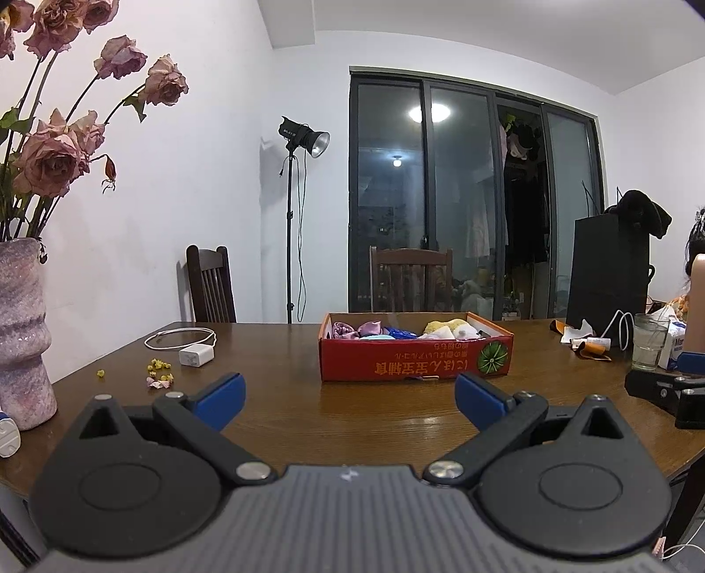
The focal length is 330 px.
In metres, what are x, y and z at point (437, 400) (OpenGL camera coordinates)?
(0.121, -0.150, -0.437)

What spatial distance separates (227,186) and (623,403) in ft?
5.22

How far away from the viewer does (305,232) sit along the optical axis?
2.15 meters

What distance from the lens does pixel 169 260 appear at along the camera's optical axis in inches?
35.27

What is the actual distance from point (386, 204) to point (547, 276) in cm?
150.7

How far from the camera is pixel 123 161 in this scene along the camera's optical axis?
59.1cm

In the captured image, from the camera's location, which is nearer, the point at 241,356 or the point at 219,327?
the point at 241,356

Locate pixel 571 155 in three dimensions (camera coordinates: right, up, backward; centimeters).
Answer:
(194.0, 122.9, -224.3)

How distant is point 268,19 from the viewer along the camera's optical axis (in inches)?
62.40

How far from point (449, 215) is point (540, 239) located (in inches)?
35.79

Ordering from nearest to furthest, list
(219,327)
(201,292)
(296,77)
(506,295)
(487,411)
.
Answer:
(487,411)
(219,327)
(201,292)
(296,77)
(506,295)

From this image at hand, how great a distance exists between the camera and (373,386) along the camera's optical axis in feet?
1.62

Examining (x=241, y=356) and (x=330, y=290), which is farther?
(x=330, y=290)

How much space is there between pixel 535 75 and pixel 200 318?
306.4 centimetres

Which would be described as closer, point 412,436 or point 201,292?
point 412,436

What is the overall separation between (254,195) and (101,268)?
146.5cm

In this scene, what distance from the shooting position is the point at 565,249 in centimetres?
233.7

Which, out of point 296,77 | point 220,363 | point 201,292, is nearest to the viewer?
point 220,363

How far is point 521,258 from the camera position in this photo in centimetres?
249.9

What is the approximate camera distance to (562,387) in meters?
0.44

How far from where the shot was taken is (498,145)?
221.6 centimetres

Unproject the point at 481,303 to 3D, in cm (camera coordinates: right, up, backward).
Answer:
(101.6, -7.3, -244.5)

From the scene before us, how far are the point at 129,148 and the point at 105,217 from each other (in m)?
0.19
